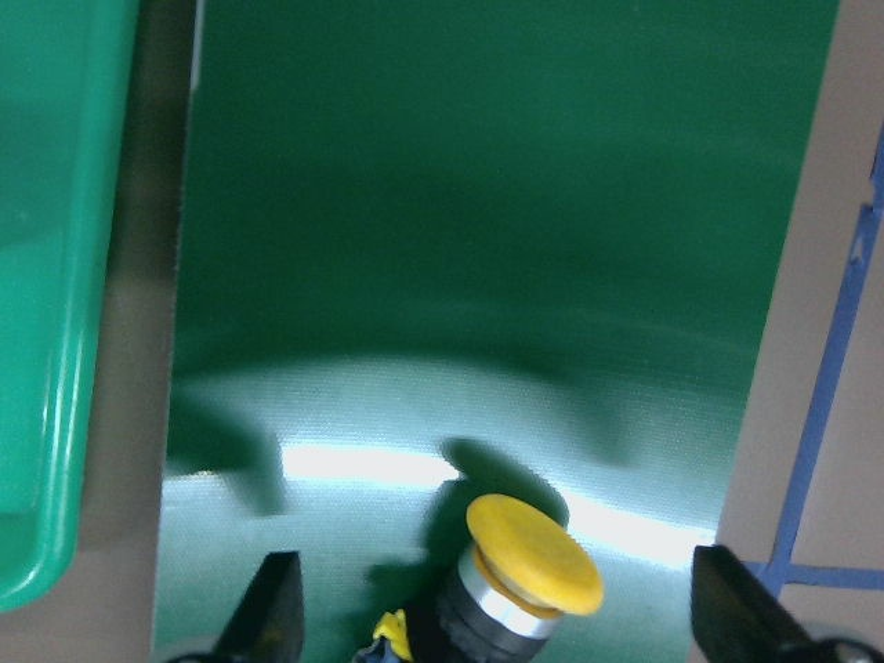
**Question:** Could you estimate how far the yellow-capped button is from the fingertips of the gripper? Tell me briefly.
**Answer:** From the fingertips, the distance to the yellow-capped button comes to 1.0 centimetres.

